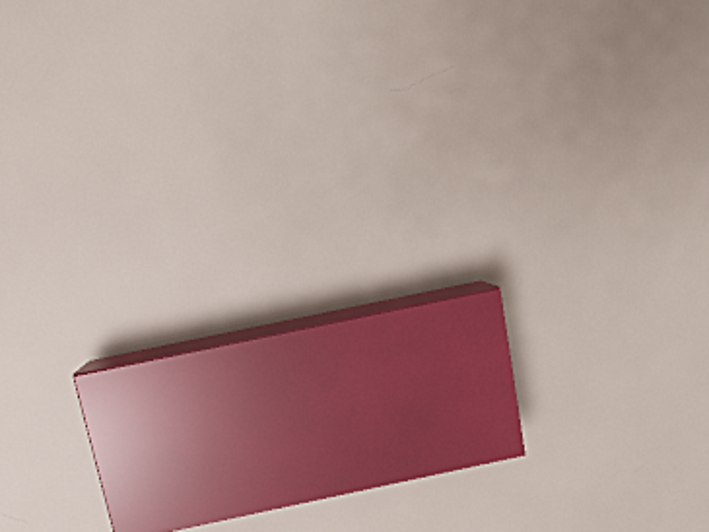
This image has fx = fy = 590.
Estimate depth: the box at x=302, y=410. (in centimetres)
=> 19.8 centimetres, roughly.
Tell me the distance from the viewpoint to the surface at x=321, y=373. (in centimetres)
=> About 19.8 centimetres from the camera.
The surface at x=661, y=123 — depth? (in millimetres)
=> Around 229 millimetres.
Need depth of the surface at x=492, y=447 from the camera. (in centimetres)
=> About 20.9 centimetres.
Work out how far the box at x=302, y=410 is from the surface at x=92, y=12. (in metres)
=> Roughly 0.152 metres in a straight line.
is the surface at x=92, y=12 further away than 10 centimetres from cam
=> yes
